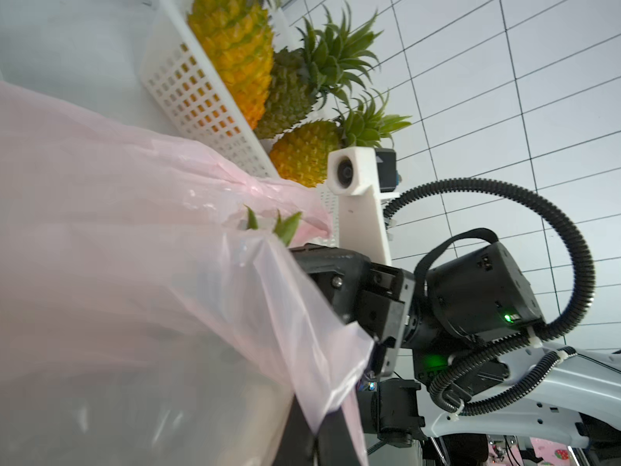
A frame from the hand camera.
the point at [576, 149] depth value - 48.6 centimeters
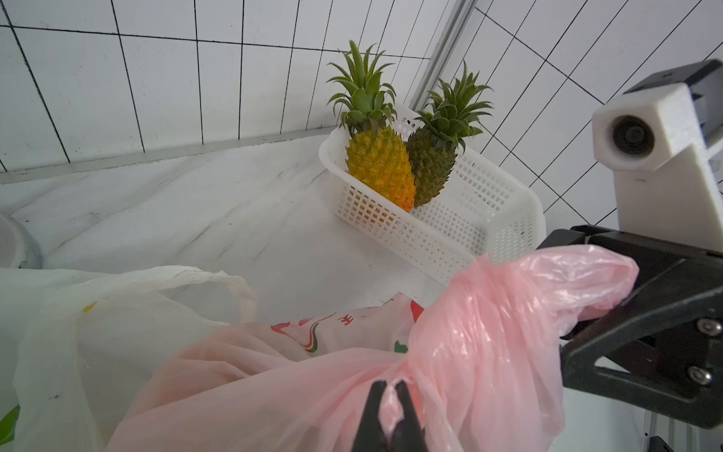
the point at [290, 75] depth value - 50.0 centimeters
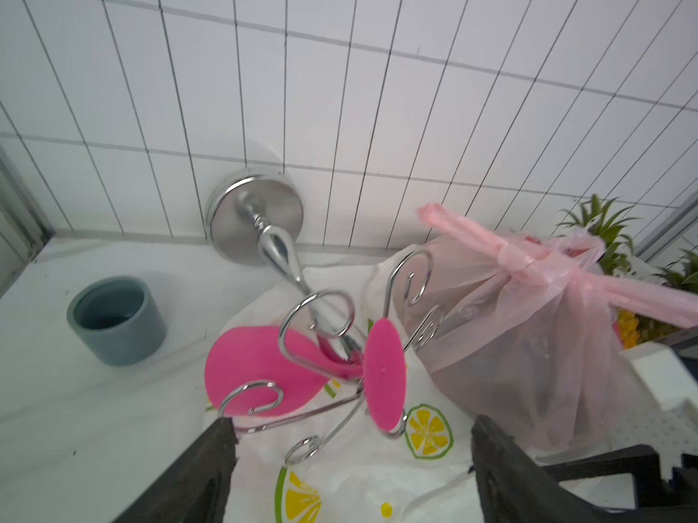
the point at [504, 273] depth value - 31.1 centimeters
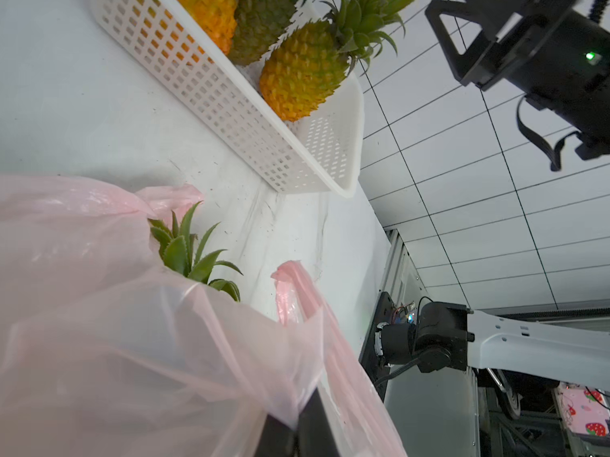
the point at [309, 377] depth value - 8.5 centimeters
